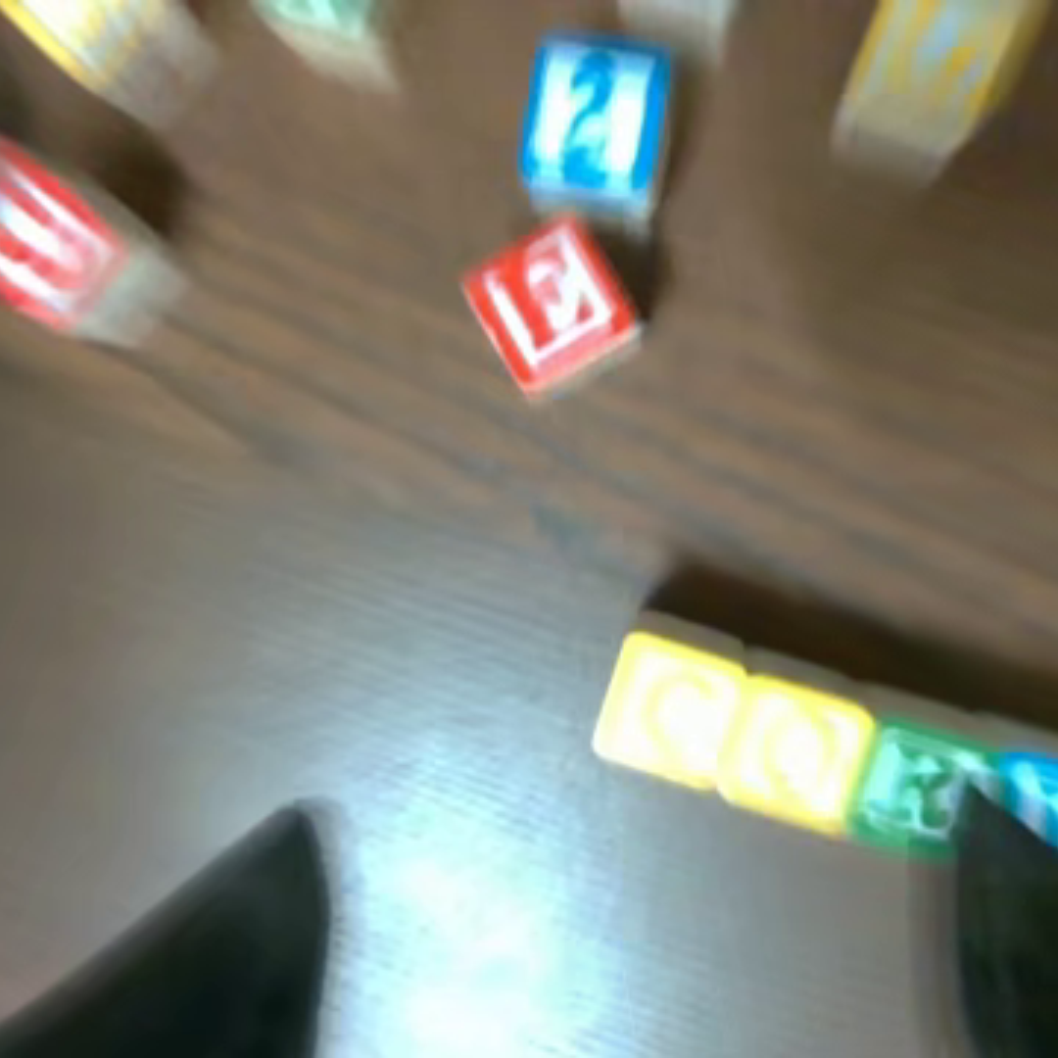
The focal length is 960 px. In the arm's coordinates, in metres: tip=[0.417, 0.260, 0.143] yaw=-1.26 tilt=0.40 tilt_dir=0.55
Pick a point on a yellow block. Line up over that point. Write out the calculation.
Yellow block: at (803, 730)
Spot straight below the gripper: (669, 656)
Gap right in the picture ≈ 0.031 m
Gap up in the picture ≈ -0.016 m
Picture right, in the arm's axes = (cos(yaw), sin(yaw)) = (cos(-1.26), sin(-1.26)) = (0.306, -0.952)
Picture up, in the arm's axes = (-sin(yaw), cos(yaw)) = (0.952, 0.306)
Move = gap right × picture right + gap up × picture up = 0.031 × (0.306, -0.952) + (-0.016) × (0.952, 0.306) = (-0.006, -0.034) m
New position = tip + move = (0.417, 0.260) + (-0.006, -0.034) = (0.411, 0.226) m
Length of the move = √((-0.006)² + (-0.034)²) = 0.035 m
Lined up already (within 0.02 m)? 0.035 ≥ 0.02, so no
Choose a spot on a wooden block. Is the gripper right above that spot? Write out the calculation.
Wooden block: at (947, 45)
Spot straight below the gripper: (669, 656)
Gap right in the picture ≈ 0.058 m
Gap up in the picture ≈ 0.132 m
Picture right, in the arm's axes = (cos(yaw), sin(yaw)) = (cos(-1.26), sin(-1.26)) = (0.306, -0.952)
Picture up, in the arm's axes = (-sin(yaw), cos(yaw)) = (0.952, 0.306)
Move = gap right × picture right + gap up × picture up = 0.058 × (0.306, -0.952) + 0.132 × (0.952, 0.306) = (0.143, -0.015) m
New position = tip + move = (0.417, 0.260) + (0.143, -0.015) = (0.560, 0.245) m
Length of the move = √(0.143² + (-0.015)²) = 0.144 m
Lined up (within 0.02 m)? 0.144 ≥ 0.02, so no
